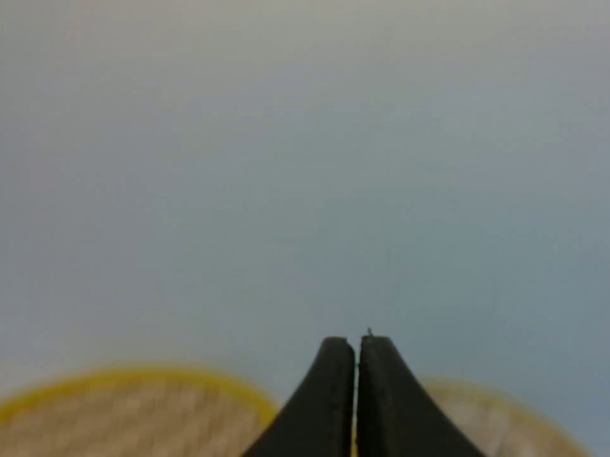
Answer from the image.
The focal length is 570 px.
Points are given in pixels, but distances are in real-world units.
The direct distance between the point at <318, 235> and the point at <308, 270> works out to 0.040 m.
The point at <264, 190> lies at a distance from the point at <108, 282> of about 0.179 m.
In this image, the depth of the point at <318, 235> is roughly 0.538 m.
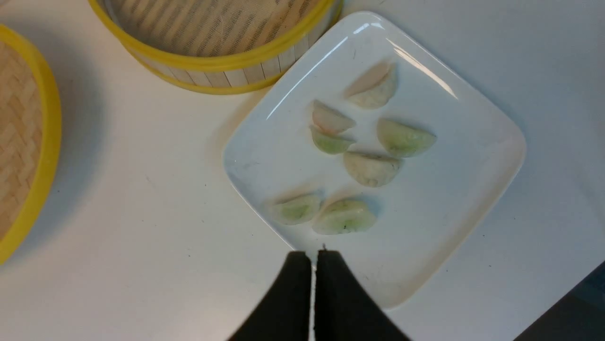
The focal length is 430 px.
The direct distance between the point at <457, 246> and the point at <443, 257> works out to 0.017 m.
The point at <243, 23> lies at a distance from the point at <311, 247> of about 0.235 m.
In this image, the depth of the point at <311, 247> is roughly 0.412 m.
